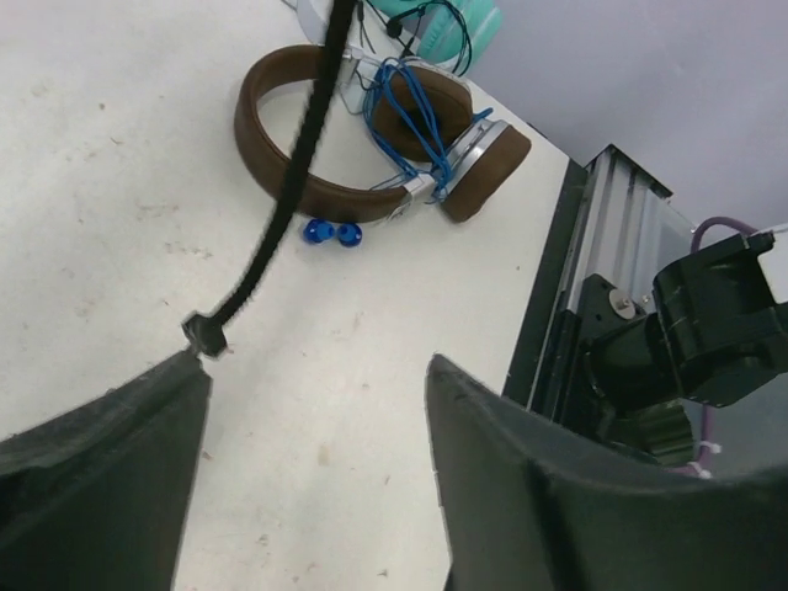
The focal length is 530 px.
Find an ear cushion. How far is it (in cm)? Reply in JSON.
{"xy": [504, 154], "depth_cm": 39.2}
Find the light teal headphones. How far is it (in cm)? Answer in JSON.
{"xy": [442, 36], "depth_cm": 47.1}
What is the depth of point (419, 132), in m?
0.41
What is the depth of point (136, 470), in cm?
9.8
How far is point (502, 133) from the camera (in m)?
0.40
